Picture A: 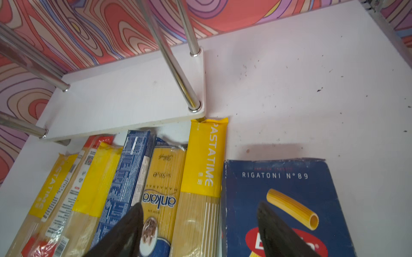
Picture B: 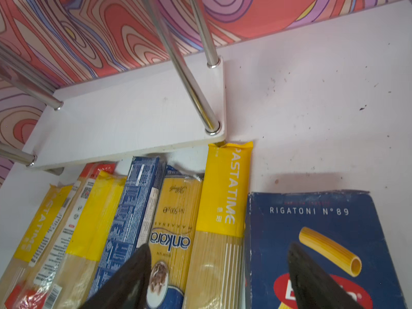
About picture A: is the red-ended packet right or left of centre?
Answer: left
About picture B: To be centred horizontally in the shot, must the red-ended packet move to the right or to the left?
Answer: right
